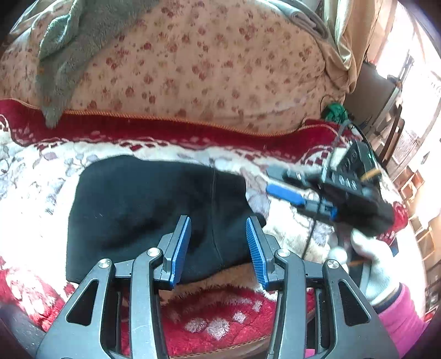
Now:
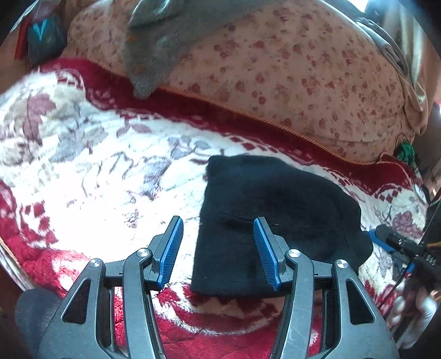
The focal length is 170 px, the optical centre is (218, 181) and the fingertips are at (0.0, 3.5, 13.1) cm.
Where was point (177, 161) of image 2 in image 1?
[69, 178]
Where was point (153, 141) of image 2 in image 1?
[55, 165]
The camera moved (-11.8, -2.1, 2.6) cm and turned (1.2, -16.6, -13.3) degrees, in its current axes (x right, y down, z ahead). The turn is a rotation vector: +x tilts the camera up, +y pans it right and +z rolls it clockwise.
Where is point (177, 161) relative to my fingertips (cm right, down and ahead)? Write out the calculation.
Same point in image 1: (69, 178)
Lens distortion: too large to triangulate
Depth ≈ 24.8 cm
Right of the camera ≈ -6.2 cm
Down from the camera ≈ -2.8 cm
From the fingertips = (right, down, depth) - fingertips = (-6.2, -2.8, 24.8) - (0.0, 3.5, 13.1) = (-6.2, -6.3, 11.7) cm
Would the fingertips close on that exact spot? no
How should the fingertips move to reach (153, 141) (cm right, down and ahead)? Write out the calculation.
Same point in image 1: (55, 165)
Lens distortion: too large to triangulate
Depth ≈ 27.1 cm
Right of the camera ≈ -11.2 cm
Down from the camera ≈ -6.8 cm
From the fingertips = (right, down, depth) - fingertips = (-11.2, -6.8, 27.1) - (0.0, 3.5, 13.1) = (-11.2, -10.3, 14.0) cm
Would the fingertips close on that exact spot? no
